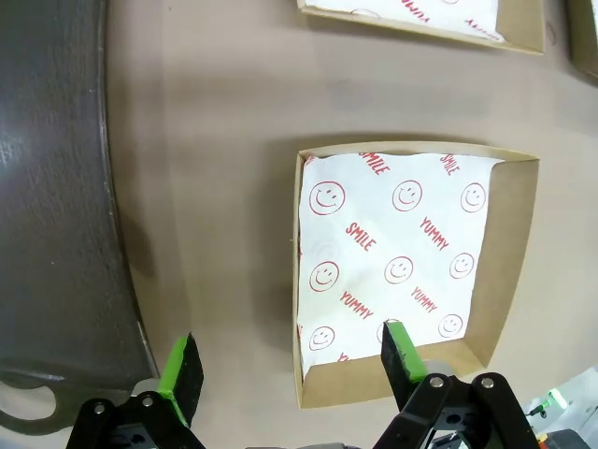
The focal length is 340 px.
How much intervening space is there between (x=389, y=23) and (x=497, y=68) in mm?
80

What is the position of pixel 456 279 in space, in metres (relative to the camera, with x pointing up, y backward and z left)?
(-0.032, -0.197, -0.101)

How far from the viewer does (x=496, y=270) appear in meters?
0.183

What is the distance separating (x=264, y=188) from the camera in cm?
16.1

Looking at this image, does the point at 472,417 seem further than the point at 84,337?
No

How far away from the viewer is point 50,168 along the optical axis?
0.447ft

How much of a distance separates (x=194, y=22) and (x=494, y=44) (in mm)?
144

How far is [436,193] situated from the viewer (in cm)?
17.4

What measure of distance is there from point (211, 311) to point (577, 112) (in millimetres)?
280

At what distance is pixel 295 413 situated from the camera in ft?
0.712

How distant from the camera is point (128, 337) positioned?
175mm

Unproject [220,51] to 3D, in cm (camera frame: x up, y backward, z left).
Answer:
(8.1, -13.7, 3.6)

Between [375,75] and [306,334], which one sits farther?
[306,334]

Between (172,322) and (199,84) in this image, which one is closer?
(199,84)

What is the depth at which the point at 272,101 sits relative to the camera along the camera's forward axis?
0.148 metres

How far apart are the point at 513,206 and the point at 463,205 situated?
0.099ft

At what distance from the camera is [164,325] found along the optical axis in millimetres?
179
